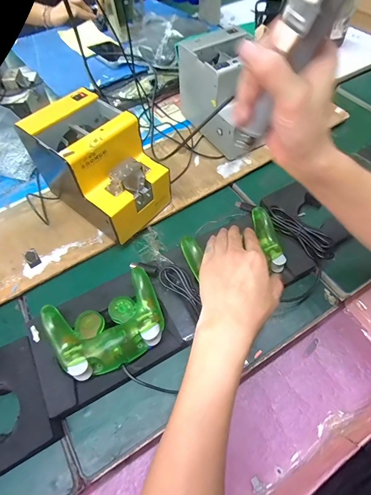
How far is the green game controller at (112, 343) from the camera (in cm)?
35.2
